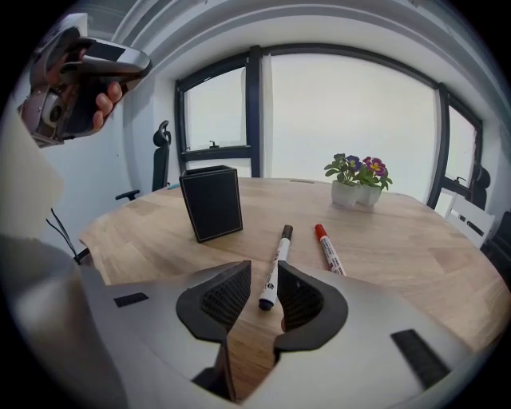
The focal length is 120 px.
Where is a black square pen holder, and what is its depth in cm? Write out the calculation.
Position in the image: (210, 191)
Edge pixels: (186, 207), (239, 199)
Size in pixels = √((239 − 186)² + (207 − 199)²) = 54 px
Physical size ≈ 8.4 cm
Depth = focal length × physical size / size in pixels = 120 × 8.4 / 54 = 18.7 cm
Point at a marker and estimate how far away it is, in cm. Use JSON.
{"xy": [268, 295], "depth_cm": 10.3}
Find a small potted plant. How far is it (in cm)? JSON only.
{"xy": [345, 168], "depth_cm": 26.6}
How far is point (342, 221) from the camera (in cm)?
24.5
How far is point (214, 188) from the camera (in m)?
0.175
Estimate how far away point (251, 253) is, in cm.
17.6
